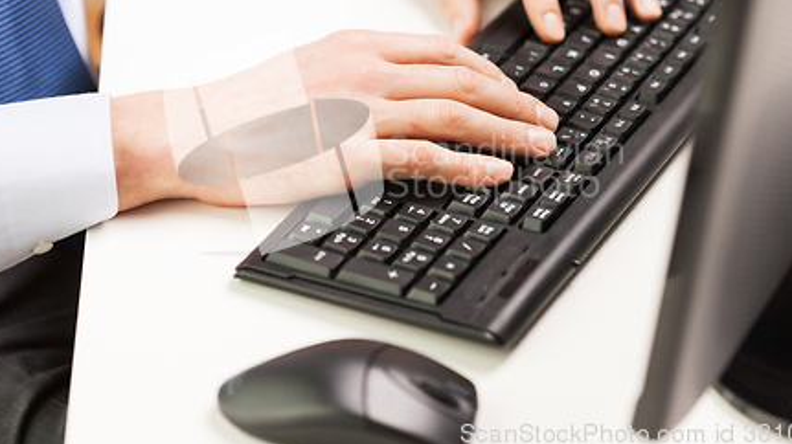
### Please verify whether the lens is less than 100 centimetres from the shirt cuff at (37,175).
yep

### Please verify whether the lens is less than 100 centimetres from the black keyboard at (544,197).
yep

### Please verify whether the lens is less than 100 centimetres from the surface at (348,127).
yep

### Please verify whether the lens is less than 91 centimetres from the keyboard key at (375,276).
yep

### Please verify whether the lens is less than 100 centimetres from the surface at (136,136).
yep

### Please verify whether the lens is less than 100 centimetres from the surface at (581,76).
yep

